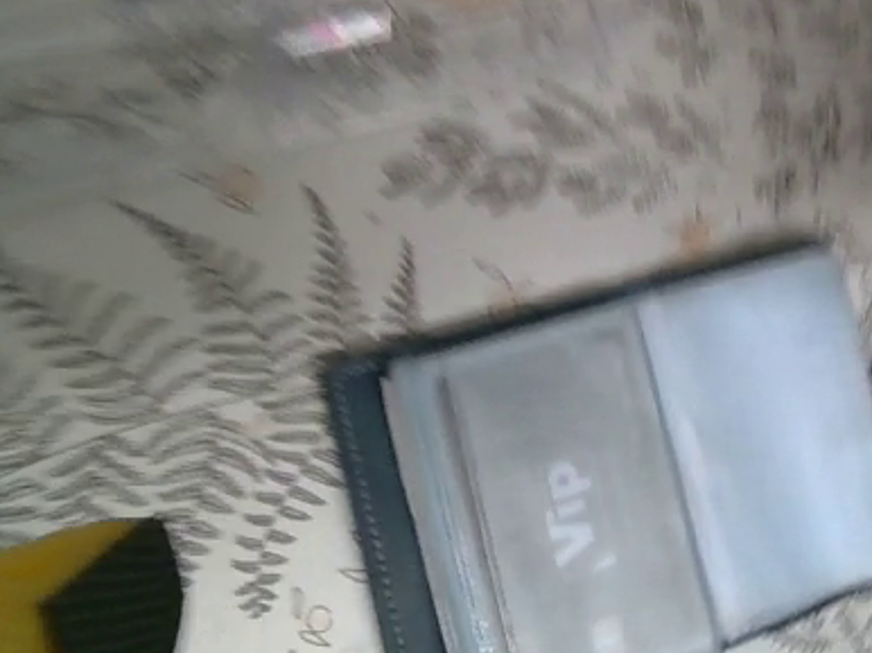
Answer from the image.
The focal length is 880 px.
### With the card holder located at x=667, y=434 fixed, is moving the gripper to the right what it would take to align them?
yes

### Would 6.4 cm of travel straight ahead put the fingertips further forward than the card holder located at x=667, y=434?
no

